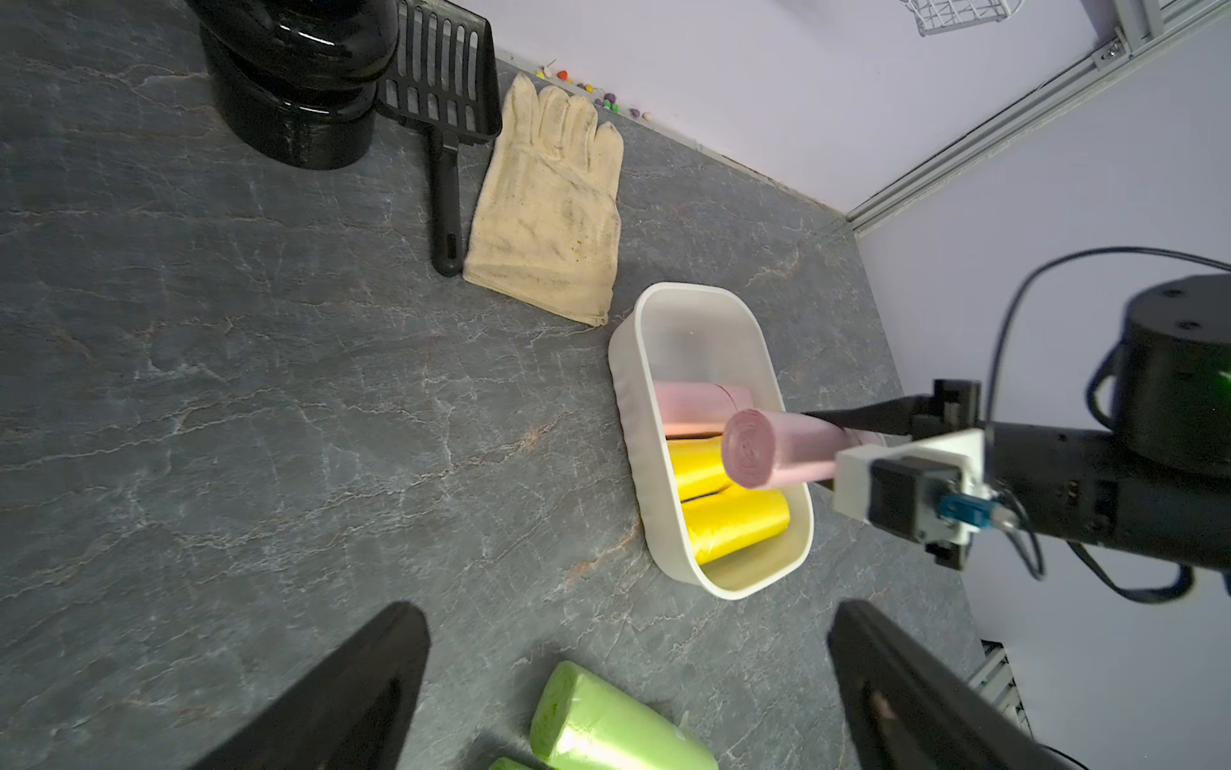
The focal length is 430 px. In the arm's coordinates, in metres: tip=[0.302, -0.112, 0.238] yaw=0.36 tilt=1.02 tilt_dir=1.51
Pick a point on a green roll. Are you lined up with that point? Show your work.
Green roll: pixel (592, 728)
Spot straight below the gripper: (415, 601)
Gap right in the image ≈ 0.103 m
Gap up in the image ≈ -0.065 m
Image right, in the arm's axes = (cos(yaw), sin(yaw)) = (cos(0.36), sin(0.36)) = (0.936, 0.352)
Image up, in the arm's axes = (-sin(yaw), cos(yaw)) = (-0.352, 0.936)
Move = gap right × image right + gap up × image up = 0.103 × (0.936, 0.352) + (-0.065) × (-0.352, 0.936) = (0.119, -0.025) m
Goal = tip + move = (0.302, -0.112) + (0.119, -0.025) = (0.421, -0.137) m
Length of the move = √(0.119² + (-0.025)²) = 0.122 m
Lined up (within 0.02 m)? 0.122 ≥ 0.02, so no
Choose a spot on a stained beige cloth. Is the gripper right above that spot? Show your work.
Stained beige cloth: pixel (545, 231)
Spot straight below the gripper: (415, 601)
Gap right in the image ≈ 0.055 m
Gap up in the image ≈ 0.285 m
Image right, in the arm's axes = (cos(yaw), sin(yaw)) = (cos(0.36), sin(0.36)) = (0.936, 0.352)
Image up, in the arm's axes = (-sin(yaw), cos(yaw)) = (-0.352, 0.936)
Move = gap right × image right + gap up × image up = 0.055 × (0.936, 0.352) + 0.285 × (-0.352, 0.936) = (-0.049, 0.286) m
Goal = tip + move = (0.302, -0.112) + (-0.049, 0.286) = (0.253, 0.174) m
Length of the move = √((-0.049)² + 0.286²) = 0.290 m
Lined up (within 0.02 m)? 0.290 ≥ 0.02, so no
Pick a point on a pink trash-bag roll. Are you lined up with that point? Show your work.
Pink trash-bag roll: pixel (699, 407)
Spot straight below the gripper: (415, 601)
Gap right in the image ≈ 0.199 m
Gap up in the image ≈ 0.144 m
Image right, in the arm's axes = (cos(yaw), sin(yaw)) = (cos(0.36), sin(0.36)) = (0.936, 0.352)
Image up, in the arm's axes = (-sin(yaw), cos(yaw)) = (-0.352, 0.936)
Move = gap right × image right + gap up × image up = 0.199 × (0.936, 0.352) + 0.144 × (-0.352, 0.936) = (0.136, 0.205) m
Goal = tip + move = (0.302, -0.112) + (0.136, 0.205) = (0.438, 0.093) m
Length of the move = √(0.136² + 0.205²) = 0.246 m
Lined up (within 0.02 m)? 0.246 ≥ 0.02, so no
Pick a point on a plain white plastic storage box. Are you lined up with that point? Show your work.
Plain white plastic storage box: pixel (690, 332)
Spot straight below the gripper: (415, 601)
Gap right in the image ≈ 0.231 m
Gap up in the image ≈ 0.243 m
Image right, in the arm's axes = (cos(yaw), sin(yaw)) = (cos(0.36), sin(0.36)) = (0.936, 0.352)
Image up, in the arm's axes = (-sin(yaw), cos(yaw)) = (-0.352, 0.936)
Move = gap right × image right + gap up × image up = 0.231 × (0.936, 0.352) + 0.243 × (-0.352, 0.936) = (0.131, 0.309) m
Goal = tip + move = (0.302, -0.112) + (0.131, 0.309) = (0.433, 0.197) m
Length of the move = √(0.131² + 0.309²) = 0.336 m
Lined up (within 0.02 m)? 0.336 ≥ 0.02, so no
